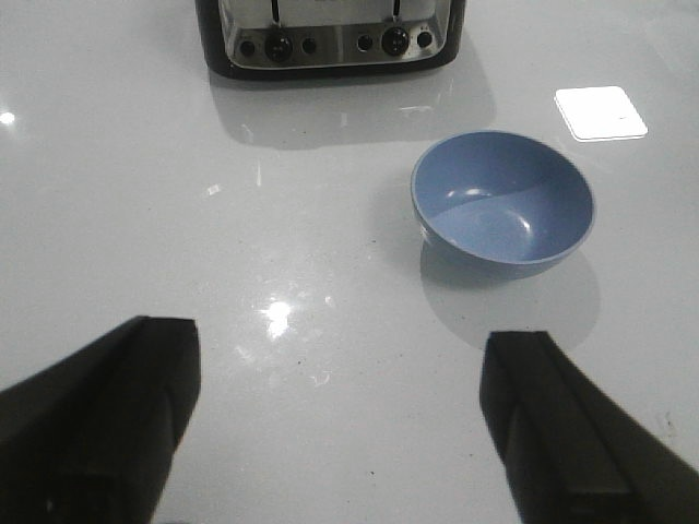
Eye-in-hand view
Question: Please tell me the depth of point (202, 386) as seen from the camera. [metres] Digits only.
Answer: 0.36

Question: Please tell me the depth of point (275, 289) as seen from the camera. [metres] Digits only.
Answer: 0.41

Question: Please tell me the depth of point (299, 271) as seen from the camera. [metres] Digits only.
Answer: 0.42

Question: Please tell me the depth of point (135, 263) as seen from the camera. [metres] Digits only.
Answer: 0.43

